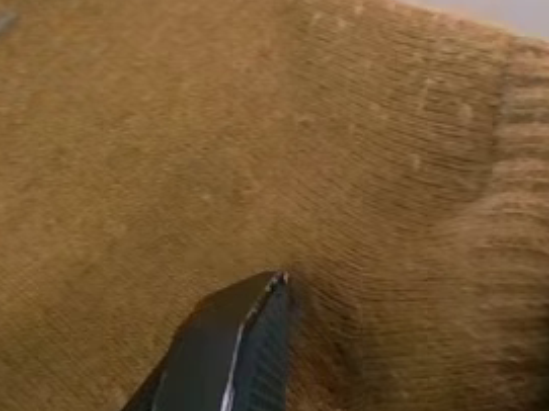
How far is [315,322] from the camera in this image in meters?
0.098

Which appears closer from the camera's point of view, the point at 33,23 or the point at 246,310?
the point at 246,310

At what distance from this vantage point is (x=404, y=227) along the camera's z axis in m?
0.097

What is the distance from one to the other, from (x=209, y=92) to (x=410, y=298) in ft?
0.132

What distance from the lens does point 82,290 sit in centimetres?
10.2

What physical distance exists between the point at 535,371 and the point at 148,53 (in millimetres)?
66

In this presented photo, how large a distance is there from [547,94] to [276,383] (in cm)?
4.7

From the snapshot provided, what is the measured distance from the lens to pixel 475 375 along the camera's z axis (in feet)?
0.282

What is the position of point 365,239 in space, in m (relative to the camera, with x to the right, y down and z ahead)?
(0.012, 0.004, 0.099)

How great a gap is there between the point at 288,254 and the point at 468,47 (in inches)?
1.36

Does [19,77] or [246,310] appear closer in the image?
[246,310]

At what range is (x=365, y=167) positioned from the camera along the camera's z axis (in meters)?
0.102

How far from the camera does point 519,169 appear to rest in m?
0.092

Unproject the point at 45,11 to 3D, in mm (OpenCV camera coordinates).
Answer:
(-31, -27, 113)

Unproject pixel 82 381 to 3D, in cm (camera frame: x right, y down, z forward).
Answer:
(-2.3, 2.1, 9.8)

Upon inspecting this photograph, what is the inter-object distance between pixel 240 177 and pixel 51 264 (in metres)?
0.026

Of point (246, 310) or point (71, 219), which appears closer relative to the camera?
point (246, 310)

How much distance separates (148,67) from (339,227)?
3.5cm

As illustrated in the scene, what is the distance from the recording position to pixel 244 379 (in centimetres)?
7.2

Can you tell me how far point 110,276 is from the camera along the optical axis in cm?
10.3

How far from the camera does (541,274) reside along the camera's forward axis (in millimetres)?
87
